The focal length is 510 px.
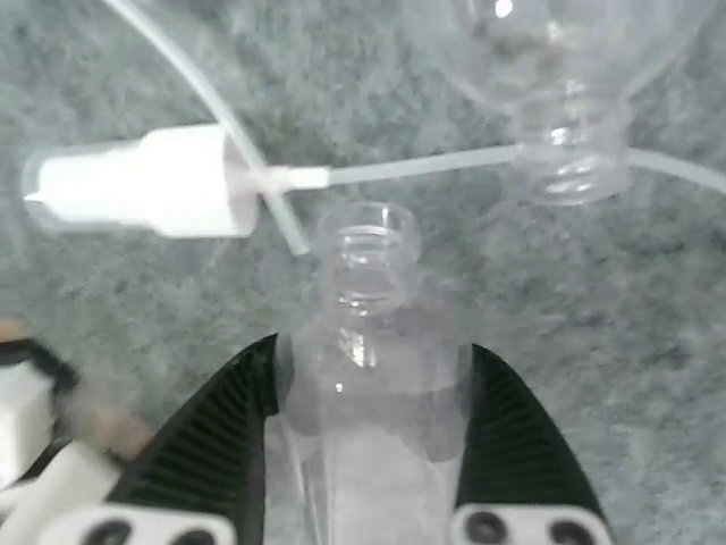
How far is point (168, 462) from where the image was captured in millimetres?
88

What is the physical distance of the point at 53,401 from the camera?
0.511 ft

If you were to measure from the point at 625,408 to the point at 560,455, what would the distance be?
6.2 cm

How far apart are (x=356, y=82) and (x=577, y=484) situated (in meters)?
0.087

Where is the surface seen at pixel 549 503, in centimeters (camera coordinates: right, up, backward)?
(2.8, -3.7, -8.2)

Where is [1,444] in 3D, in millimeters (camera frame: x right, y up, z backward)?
(-105, -48, -145)

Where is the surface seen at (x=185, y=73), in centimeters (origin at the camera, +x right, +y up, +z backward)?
(-4.0, 4.3, -10.9)

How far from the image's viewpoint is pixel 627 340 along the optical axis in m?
0.132

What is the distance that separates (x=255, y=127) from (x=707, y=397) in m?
0.136

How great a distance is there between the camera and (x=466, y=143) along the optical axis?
112 millimetres

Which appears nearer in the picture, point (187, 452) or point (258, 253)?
point (187, 452)

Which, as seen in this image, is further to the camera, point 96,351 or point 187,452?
point 96,351

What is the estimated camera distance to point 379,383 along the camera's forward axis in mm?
116

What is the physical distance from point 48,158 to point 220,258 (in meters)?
0.045

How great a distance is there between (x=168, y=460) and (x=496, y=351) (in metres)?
0.084

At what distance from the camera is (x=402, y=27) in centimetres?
10.3

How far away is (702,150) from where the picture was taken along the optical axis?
111 mm

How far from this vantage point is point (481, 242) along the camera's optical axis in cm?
12.2

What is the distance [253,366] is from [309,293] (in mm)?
22

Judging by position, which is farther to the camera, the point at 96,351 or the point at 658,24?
the point at 96,351

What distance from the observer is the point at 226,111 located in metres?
0.112
